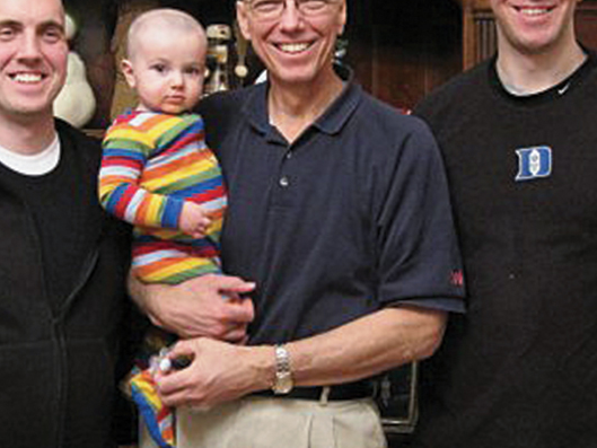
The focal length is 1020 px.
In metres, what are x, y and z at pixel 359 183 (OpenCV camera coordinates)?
(0.09, -0.06, 1.58)

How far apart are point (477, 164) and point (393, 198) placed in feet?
0.64

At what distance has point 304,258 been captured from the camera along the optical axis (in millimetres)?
1573

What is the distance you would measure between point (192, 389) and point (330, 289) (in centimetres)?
26

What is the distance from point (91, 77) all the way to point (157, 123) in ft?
3.46

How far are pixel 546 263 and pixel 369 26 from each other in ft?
4.28

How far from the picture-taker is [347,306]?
158cm

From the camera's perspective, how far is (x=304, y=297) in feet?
5.15

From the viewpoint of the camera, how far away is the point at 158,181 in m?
1.60

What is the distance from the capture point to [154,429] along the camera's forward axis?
161cm

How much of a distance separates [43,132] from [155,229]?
0.23m

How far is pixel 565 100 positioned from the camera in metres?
1.67

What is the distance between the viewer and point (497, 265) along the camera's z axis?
1.65 metres

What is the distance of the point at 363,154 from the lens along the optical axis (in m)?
1.60

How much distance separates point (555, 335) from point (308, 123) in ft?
1.69

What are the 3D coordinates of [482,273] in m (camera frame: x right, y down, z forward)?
(0.30, 0.08, 1.66)

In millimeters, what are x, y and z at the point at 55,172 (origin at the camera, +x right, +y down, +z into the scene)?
(-378, -81, 1591)

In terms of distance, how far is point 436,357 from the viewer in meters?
1.74
